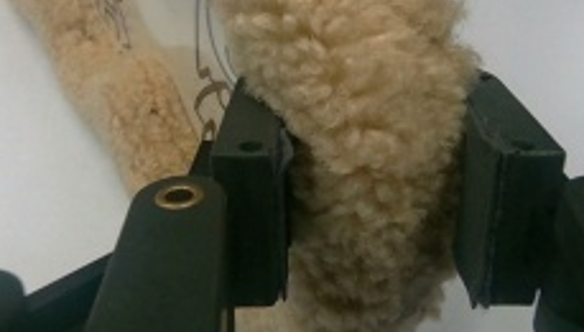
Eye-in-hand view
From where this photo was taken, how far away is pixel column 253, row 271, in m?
0.090 m
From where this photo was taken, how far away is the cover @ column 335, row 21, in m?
0.089 m
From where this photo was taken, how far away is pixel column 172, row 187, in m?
0.083 m
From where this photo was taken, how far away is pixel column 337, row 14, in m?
0.090 m
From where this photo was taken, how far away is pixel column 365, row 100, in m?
0.091 m
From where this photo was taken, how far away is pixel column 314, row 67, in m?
0.091 m
